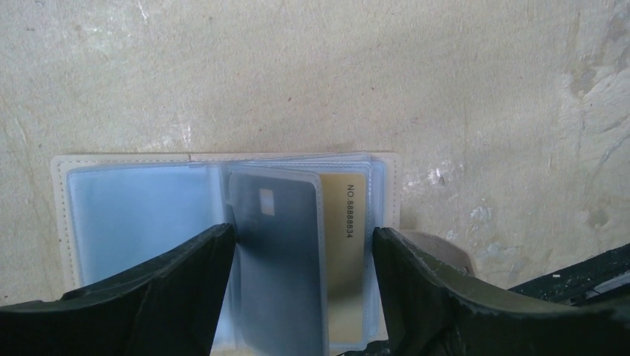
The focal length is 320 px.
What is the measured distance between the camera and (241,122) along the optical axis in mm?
148

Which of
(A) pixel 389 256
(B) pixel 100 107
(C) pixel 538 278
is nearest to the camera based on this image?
(A) pixel 389 256

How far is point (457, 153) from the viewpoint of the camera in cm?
16.5

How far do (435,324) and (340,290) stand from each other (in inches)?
3.28

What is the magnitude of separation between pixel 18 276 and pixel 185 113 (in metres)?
0.111

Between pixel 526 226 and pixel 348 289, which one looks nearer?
pixel 348 289

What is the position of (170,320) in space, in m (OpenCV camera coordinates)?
(-0.040, 0.037, 0.085)

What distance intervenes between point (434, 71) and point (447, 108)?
20 millimetres

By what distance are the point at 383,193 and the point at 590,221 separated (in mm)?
129

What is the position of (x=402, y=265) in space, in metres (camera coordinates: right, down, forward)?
(0.026, 0.027, 0.102)

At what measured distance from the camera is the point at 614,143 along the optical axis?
6.95 inches

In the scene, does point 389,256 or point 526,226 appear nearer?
point 389,256

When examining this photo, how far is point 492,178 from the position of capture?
171 millimetres

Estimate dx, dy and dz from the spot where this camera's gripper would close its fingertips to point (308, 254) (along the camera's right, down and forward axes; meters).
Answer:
(0.003, 0.008, -0.009)

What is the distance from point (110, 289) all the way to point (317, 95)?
0.366 ft

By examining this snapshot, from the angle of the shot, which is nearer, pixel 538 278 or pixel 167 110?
pixel 167 110

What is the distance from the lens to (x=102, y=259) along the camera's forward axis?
0.498 ft

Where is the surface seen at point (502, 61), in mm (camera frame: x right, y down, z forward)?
(92, -60, 159)

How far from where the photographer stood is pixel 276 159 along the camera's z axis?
0.153 m

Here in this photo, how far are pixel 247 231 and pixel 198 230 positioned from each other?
2.6 centimetres

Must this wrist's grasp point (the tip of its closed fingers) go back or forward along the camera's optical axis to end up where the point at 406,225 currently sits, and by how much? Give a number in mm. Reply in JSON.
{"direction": "forward", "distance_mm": 22}

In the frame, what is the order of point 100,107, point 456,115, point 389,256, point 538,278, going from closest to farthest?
1. point 389,256
2. point 100,107
3. point 456,115
4. point 538,278

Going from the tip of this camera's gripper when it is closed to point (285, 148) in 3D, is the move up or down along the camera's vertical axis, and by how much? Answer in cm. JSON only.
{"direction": "up", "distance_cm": 4.0}

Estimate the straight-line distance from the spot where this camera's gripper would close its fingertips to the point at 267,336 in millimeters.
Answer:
53

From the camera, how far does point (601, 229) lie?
18.7 cm

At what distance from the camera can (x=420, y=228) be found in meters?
0.171

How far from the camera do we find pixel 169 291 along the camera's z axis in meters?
0.084
